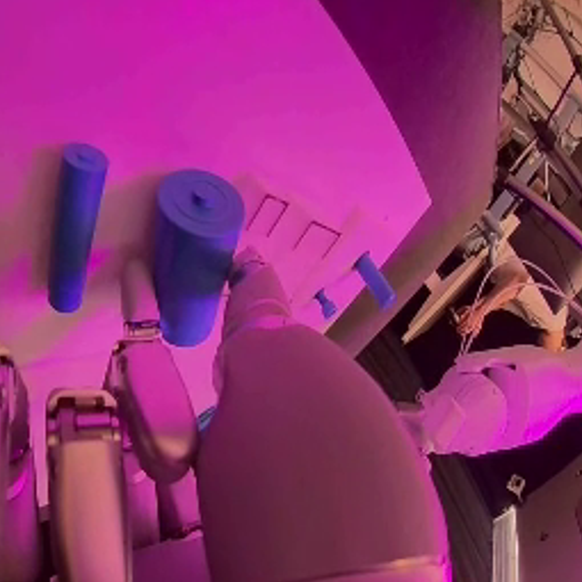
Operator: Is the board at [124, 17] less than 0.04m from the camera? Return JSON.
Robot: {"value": false}
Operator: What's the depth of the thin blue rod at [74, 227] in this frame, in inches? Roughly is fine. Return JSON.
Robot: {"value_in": 3}
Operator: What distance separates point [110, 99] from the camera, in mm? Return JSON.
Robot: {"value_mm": 76}
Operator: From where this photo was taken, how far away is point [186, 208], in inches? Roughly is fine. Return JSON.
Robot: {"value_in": 4}
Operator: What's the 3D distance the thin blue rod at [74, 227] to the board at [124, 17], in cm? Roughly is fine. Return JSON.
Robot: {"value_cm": 5}
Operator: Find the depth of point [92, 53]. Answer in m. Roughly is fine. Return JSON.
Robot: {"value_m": 0.06}
